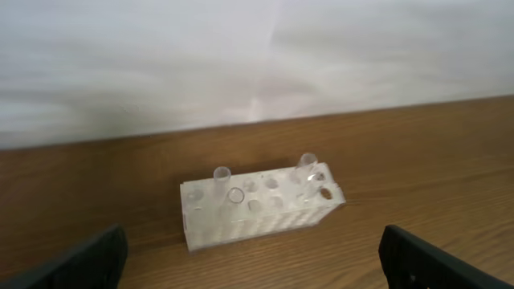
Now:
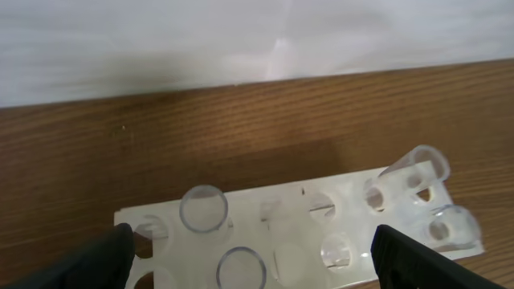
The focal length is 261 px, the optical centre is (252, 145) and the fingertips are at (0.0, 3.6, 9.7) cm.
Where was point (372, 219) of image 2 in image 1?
[295, 189]
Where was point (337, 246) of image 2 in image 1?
[278, 199]
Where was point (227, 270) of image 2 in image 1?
[231, 195]
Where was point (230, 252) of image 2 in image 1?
[232, 189]
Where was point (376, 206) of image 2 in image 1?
[297, 183]
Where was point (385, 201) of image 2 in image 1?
[301, 181]
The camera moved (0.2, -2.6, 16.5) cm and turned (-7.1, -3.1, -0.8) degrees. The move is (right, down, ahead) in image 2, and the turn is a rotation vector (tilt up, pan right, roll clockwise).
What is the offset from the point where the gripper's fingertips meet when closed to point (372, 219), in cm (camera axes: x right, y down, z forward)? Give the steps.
Match in image 1: (295, 189)
Lens distortion: small
With the camera's turn undone = (295, 189) rotated by (7.1, 3.1, 0.8) degrees = (309, 157)
Parallax in x = 309 − 372 = -63 px
Pixels from centre = 309 − 252 = 57 px
Depth = (focal length × move right − pixels from centre × move ahead) / parallax = (261 × 0.2 − 57 × 16.5) / (-63) = (52.2 − 940.5) / (-63) = -888.3 / (-63) = 14.1 cm
Right of the camera = (x − centre x) × depth / focal length = (372 − 252) × 14.1 / 261 = 6.5 cm
Down from the camera = (y − centre y) × depth / focal length = (219 − 145) × 14.1 / 261 = 4.0 cm
Offset = (right, down, depth) − fingertips = (6.5, 4.0, 14.1) − (0.0, 3.6, 9.7) = (6.5, 0.4, 4.4) cm
Between the fingers? no
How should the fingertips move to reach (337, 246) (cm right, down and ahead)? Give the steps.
Match in image 1: (278, 199)
Lens distortion: small
With the camera's turn undone = (278, 199) rotated by (7.1, 3.1, 0.8) degrees = (291, 167)
Parallax in y = 167 − 246 = -79 px
Pixels from centre = 167 − 145 = 22 px
Depth = (focal length × move down − pixels from centre × move ahead) / parallax = (261 × (-2.6) − 22 × 16.5) / (-79) = (-678.6 − 363) / (-79) = -1041.6 / (-79) = 13.2 cm
Right of the camera = (x − centre x) × depth / focal length = (337 − 252) × 13.2 / 261 = 4.3 cm
Down from the camera = (y − centre y) × depth / focal length = (246 − 145) × 13.2 / 261 = 5.1 cm
Offset = (right, down, depth) − fingertips = (4.3, 5.1, 13.2) − (0.0, 3.6, 9.7) = (4.3, 1.5, 3.5) cm
Between the fingers? no
